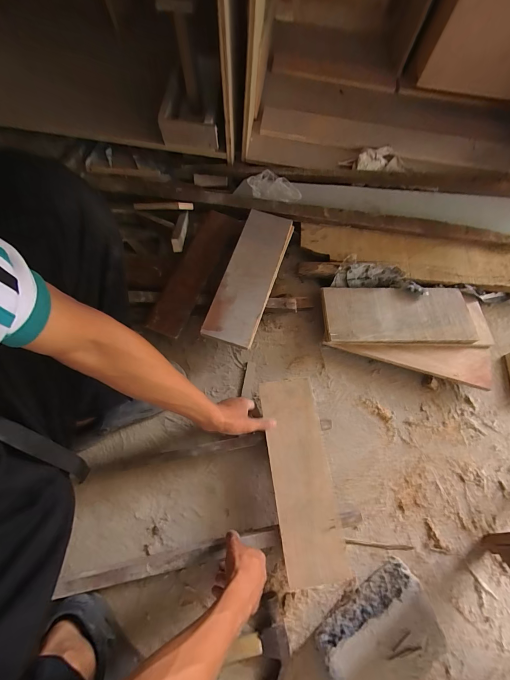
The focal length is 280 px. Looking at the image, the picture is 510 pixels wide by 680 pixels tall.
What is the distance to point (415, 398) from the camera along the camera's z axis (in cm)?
65.3

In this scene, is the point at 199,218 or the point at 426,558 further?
the point at 199,218

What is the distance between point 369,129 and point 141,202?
70.5 centimetres

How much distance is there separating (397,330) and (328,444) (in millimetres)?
307

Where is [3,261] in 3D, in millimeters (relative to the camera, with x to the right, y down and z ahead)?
(-195, -61, 217)

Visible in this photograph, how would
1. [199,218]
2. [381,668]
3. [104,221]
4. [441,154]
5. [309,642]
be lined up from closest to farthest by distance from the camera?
[104,221], [381,668], [309,642], [199,218], [441,154]

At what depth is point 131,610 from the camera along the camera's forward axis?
50.1 centimetres

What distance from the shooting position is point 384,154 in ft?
2.67

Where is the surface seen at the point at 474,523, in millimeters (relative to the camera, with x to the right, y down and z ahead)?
(447, 374, 571)

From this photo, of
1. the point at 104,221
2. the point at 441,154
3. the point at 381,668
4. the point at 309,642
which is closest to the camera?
the point at 104,221

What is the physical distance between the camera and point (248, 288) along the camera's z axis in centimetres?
63.6

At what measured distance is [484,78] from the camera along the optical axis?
2.879ft

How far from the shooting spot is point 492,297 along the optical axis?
74.6cm

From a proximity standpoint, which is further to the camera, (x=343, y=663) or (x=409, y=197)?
(x=409, y=197)

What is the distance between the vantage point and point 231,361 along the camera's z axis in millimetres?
660

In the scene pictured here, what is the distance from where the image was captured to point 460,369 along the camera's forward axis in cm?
64.1

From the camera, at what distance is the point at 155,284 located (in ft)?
2.19

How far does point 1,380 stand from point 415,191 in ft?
3.29

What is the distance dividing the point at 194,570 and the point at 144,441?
25.8cm

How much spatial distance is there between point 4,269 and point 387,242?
2.579 feet

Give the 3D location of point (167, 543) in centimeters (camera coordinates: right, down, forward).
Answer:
(-17.0, 39.4, 54.2)

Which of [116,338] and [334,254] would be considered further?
[334,254]

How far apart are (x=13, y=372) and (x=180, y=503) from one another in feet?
1.31
